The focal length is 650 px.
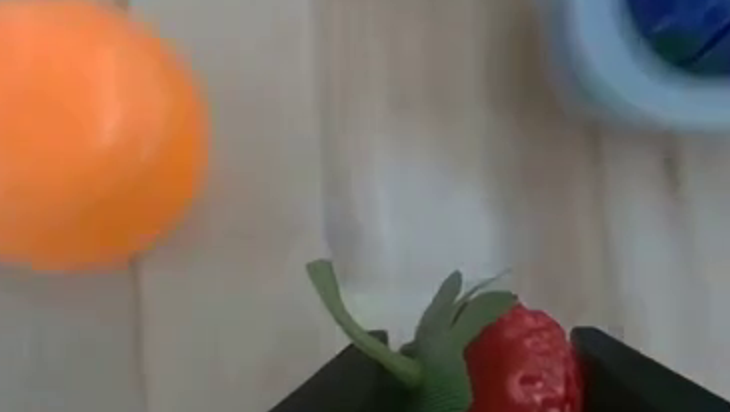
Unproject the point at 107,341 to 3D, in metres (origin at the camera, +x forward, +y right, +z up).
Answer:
(0.149, -0.057, -0.030)

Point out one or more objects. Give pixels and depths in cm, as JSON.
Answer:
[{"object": "green leafy cap", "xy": [427, 361], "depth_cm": 9.9}]

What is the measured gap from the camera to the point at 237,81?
165 millimetres

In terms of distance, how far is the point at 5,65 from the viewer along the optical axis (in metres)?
0.112

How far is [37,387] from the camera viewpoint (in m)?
0.144

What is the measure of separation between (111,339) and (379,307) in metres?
0.062

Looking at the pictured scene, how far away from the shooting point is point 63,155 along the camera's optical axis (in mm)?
112

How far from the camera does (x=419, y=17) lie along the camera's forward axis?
0.580 ft

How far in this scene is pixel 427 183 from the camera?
0.555 ft

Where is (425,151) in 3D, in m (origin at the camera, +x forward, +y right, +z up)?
(0.171, 0.016, 0.014)

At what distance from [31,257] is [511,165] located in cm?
11.5

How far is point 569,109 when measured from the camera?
0.181m

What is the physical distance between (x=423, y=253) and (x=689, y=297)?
0.080 metres

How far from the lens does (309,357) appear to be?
0.512 ft

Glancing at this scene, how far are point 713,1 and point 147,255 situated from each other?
0.138m

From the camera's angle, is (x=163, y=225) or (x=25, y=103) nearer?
(x=25, y=103)

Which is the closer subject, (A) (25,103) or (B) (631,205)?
(A) (25,103)

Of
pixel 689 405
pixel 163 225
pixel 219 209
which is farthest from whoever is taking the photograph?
pixel 219 209
